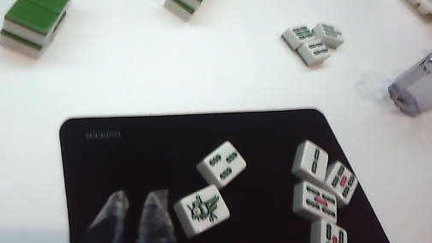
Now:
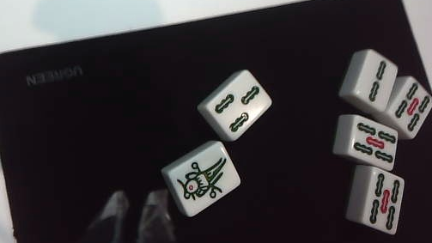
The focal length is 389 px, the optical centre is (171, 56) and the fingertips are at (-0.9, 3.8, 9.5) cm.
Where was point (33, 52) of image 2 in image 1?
[91, 120]
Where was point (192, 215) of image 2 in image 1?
[198, 232]
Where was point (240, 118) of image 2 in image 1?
[226, 171]
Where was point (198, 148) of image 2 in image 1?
[201, 188]
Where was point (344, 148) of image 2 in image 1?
[300, 204]
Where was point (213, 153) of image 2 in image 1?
[210, 191]
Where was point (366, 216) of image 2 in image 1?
out of view
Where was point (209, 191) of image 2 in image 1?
[209, 216]
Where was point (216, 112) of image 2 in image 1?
[210, 165]
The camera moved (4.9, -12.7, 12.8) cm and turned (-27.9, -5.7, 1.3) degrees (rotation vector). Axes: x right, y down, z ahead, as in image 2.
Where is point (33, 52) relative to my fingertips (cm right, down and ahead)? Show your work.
Match in image 1: (91, 120)
Lens distortion: small
Corrected for the turn = (91, 120) rotated by (27.9, 5.7, -1.3) degrees = (128, -73)
Parallax in y = -73 - 52 = -125 px
Pixels from centre = -73 - 56 = -129 px
Depth = (focal length * move down - pixels from centre * move ahead) / parallax = (389 * (-12.7) - (-129) * 12.8) / (-125) = (-4940.3 - (-1651.2)) / (-125) = -3289.1 / (-125) = 26.3 cm
Right of the camera = (x - centre x) * depth / focal length = (33 - 171) * 26.3 / 389 = -9.3 cm
Down from the camera = (y - centre y) * depth / focal length = (52 - 56) * 26.3 / 389 = -0.3 cm
Offset = (right, down, depth) - fingertips = (-9.3, -0.3, 26.3) - (-0.9, 3.8, 9.5) = (-8.4, -4.1, 16.8) cm
Between the fingers? no
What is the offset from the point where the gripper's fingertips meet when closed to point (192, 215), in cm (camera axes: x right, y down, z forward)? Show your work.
Match in image 1: (198, 232)
Lens distortion: small
Corrected for the turn = (198, 232) rotated by (27.9, 5.7, -1.3) degrees = (236, 31)
Parallax in y = 31 - 215 = -184 px
Pixels from centre = 31 - 56 = -25 px
Depth = (focal length * move down - pixels from centre * move ahead) / parallax = (389 * (-12.7) - (-25) * 12.8) / (-184) = (-4940.3 - (-320)) / (-184) = -4620.3 / (-184) = 25.1 cm
Right of the camera = (x - centre x) * depth / focal length = (192 - 171) * 25.1 / 389 = 1.4 cm
Down from the camera = (y - centre y) * depth / focal length = (215 - 56) * 25.1 / 389 = 10.3 cm
Offset = (right, down, depth) - fingertips = (1.4, 10.3, 25.1) - (-0.9, 3.8, 9.5) = (2.3, 6.5, 15.6) cm
Between the fingers? no
